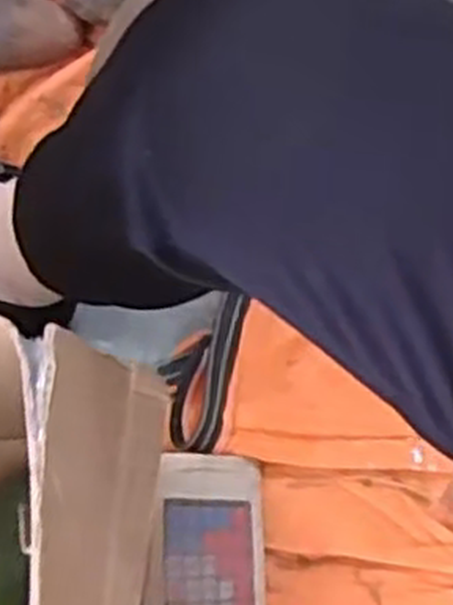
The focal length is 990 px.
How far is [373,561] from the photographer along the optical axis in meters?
0.668

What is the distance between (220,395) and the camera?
0.665m

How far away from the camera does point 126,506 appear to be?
403mm

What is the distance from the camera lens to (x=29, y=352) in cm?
35.1

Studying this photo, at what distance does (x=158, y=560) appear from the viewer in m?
0.609

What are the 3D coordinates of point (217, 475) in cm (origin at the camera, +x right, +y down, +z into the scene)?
(-0.5, 11.0, 65.4)

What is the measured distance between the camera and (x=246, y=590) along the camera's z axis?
648 millimetres

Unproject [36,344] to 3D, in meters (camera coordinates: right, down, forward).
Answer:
(-0.066, 0.014, 0.352)

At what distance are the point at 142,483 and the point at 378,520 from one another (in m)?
0.307

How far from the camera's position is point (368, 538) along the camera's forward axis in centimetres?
67.5

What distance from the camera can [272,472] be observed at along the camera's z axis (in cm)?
68.4

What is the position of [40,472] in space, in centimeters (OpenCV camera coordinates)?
(-6.1, 5.6, 33.8)

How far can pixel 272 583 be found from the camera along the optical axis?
2.197ft
